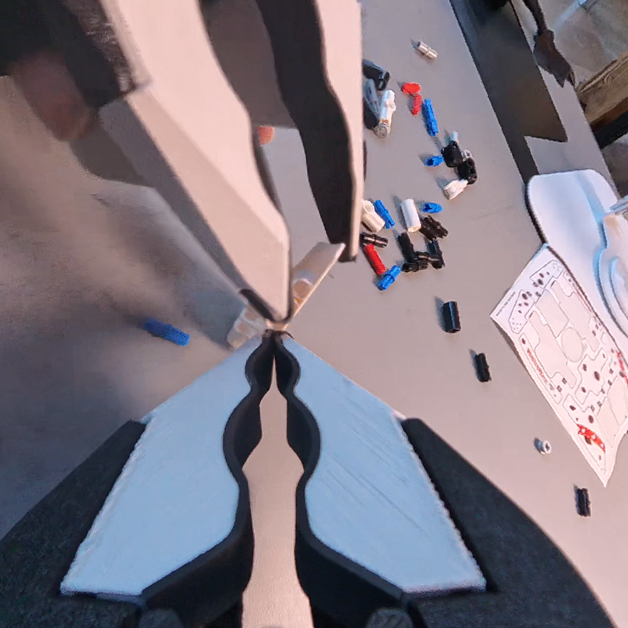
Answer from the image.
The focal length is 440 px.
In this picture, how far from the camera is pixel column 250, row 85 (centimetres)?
13.8cm
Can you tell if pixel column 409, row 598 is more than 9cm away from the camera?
no
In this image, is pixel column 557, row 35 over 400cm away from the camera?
no
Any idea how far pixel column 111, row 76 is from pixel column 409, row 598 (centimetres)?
9.6cm
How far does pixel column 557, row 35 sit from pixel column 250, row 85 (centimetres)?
353.4cm
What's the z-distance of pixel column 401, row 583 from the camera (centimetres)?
6.0cm
